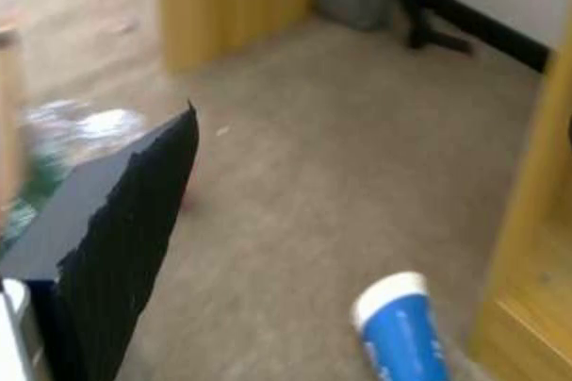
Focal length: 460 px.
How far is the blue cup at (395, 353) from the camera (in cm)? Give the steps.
Actual size ≈ 8.1 cm
Edges: (369, 360), (440, 342)
Apparent size = √((440 − 369)² + (360 − 342)²) = 73 px
Depth = focal length × actual size ÷ apparent size = 460 × 8.1 ÷ 73 = 51.0 cm
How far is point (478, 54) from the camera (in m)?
1.09
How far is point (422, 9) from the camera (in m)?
1.18
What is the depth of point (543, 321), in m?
0.49
